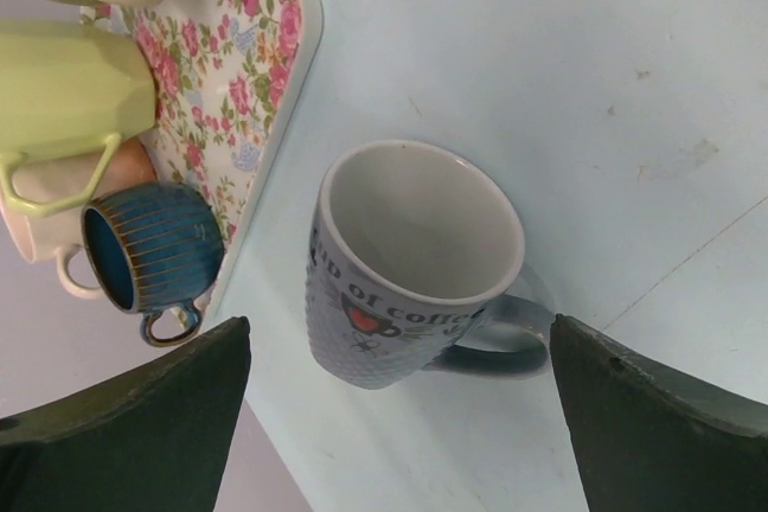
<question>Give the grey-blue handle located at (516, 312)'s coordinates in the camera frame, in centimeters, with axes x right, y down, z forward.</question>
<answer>(3.9, 1.8, 18.1)</answer>
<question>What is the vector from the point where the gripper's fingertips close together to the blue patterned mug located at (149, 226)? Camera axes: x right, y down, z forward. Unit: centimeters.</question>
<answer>(-15.3, -4.0, 15.6)</answer>
